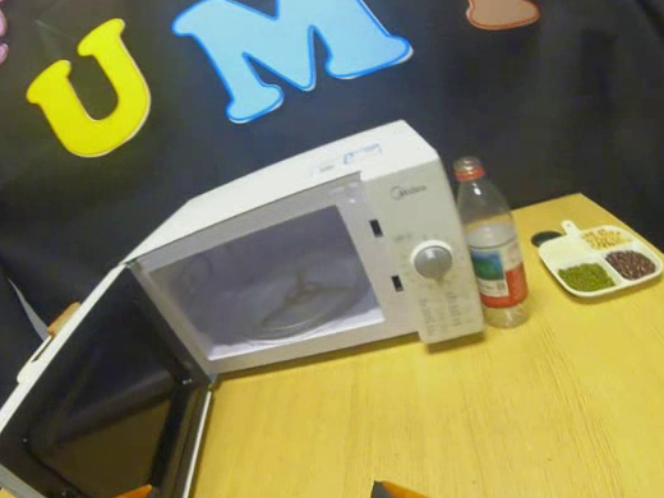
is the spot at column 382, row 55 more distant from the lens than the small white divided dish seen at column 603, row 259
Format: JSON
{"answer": true}
